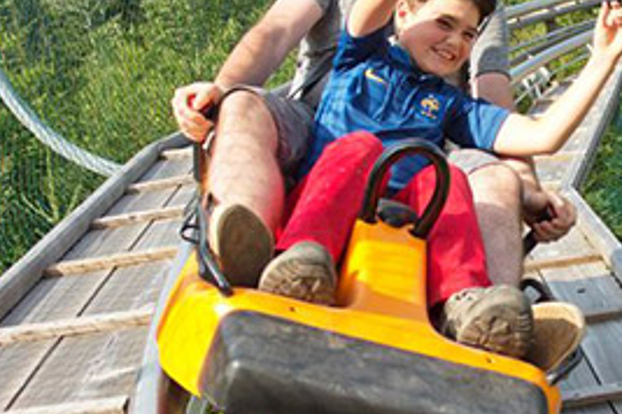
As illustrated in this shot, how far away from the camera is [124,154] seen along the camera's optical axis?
17.4 ft

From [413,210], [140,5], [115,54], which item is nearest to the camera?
[413,210]

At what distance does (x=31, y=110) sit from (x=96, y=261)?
1.15 metres

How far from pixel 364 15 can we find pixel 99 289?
136 cm

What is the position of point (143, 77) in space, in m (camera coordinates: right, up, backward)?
(-0.85, 0.66, -5.70)

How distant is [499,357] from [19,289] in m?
1.86

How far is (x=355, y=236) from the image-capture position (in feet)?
6.02

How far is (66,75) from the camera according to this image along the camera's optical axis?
4.91m

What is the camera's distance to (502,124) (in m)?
2.32

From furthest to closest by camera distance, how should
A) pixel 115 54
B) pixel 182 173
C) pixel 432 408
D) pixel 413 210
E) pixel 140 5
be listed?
pixel 140 5 > pixel 115 54 > pixel 182 173 > pixel 413 210 > pixel 432 408

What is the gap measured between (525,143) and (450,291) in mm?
559

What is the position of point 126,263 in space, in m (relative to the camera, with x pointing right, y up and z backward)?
(-0.54, -0.17, -3.33)

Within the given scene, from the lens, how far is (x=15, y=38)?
14.4 ft

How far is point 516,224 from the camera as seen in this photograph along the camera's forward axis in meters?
2.07

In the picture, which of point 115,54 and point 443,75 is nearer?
point 443,75

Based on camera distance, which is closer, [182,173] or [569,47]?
[182,173]

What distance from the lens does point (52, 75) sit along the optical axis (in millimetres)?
4723

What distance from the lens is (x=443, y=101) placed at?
2273mm

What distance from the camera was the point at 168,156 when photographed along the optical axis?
482 cm

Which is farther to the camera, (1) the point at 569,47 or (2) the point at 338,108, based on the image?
(1) the point at 569,47

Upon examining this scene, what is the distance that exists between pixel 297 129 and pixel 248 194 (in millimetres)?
366

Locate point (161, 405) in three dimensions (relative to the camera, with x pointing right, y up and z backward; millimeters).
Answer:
(-234, -309, -1793)

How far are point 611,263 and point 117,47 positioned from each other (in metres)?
2.88
